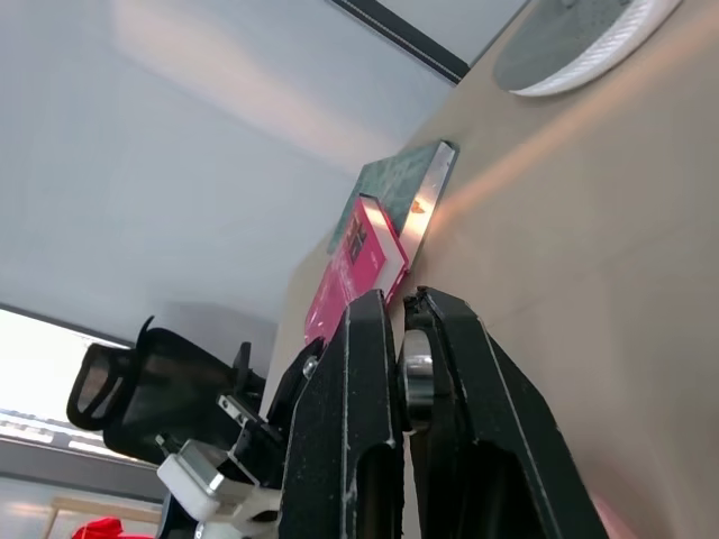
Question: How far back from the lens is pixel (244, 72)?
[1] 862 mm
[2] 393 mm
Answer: 1

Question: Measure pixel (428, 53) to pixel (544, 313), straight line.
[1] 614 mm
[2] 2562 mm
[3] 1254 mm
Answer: 1

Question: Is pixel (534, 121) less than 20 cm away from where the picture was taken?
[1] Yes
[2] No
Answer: 2

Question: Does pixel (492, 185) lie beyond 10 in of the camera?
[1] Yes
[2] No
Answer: 1

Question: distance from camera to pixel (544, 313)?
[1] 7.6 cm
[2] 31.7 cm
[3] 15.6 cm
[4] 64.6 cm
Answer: 2

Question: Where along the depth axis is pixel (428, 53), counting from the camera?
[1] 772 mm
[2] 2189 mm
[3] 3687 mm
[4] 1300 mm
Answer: 1

